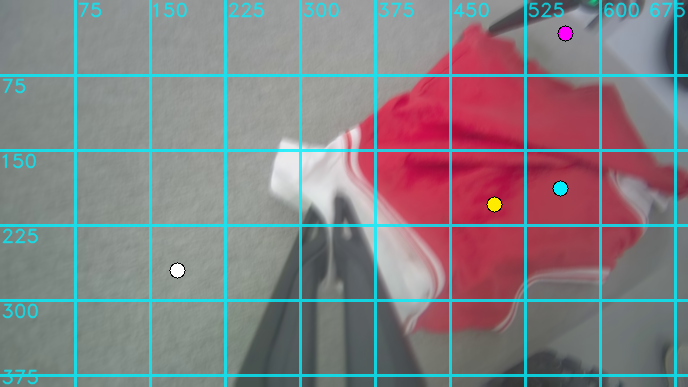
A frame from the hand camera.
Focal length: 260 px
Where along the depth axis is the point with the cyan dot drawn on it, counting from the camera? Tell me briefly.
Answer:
252 mm or so.
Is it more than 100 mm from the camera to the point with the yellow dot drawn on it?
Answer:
Yes
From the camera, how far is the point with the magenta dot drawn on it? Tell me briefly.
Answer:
Its depth is about 413 mm.
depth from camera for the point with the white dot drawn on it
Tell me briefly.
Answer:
159 mm.
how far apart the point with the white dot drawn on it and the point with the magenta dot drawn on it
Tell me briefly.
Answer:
It's about 605 mm.
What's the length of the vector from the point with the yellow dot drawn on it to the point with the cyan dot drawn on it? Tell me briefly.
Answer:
Roughly 86 mm in a straight line.
